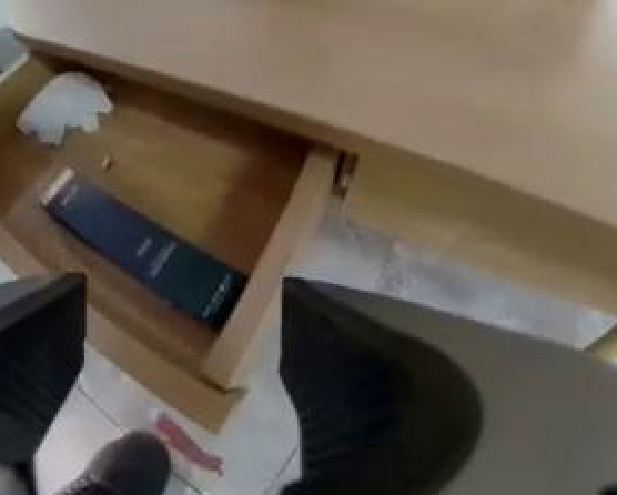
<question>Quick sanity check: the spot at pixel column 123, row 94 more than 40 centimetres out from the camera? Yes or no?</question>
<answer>no</answer>
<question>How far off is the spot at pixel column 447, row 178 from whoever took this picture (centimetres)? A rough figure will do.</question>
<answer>about 18 centimetres</answer>
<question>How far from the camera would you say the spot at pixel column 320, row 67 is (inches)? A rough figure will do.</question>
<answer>about 8 inches</answer>
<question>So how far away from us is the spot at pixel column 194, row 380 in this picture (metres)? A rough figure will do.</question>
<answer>about 0.17 metres</answer>
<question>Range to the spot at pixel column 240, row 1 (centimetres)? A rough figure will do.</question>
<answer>about 24 centimetres</answer>
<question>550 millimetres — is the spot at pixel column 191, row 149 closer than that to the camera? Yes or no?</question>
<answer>yes</answer>
